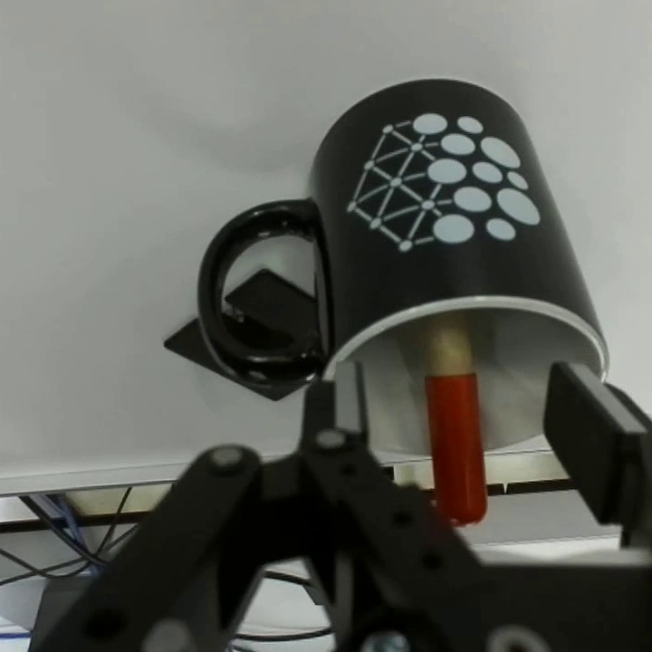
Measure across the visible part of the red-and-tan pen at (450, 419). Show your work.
Actual size ≈ 1.5 cm
Endpoints: (428, 421), (479, 417)
Size in the image = √((479 - 428)² + (421 - 417)²) = 51 px
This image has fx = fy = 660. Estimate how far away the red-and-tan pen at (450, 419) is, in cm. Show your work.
Distance = focal length · actual size / size in the image = 660 · 1.5 / 51 = 19.4 cm
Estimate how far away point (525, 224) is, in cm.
17.2
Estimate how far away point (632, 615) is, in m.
0.087
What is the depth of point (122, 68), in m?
0.214
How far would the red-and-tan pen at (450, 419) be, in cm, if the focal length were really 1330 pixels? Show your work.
Distance = focal length · actual size / size in the image = 1330 · 1.5 / 51 = 39.1 cm
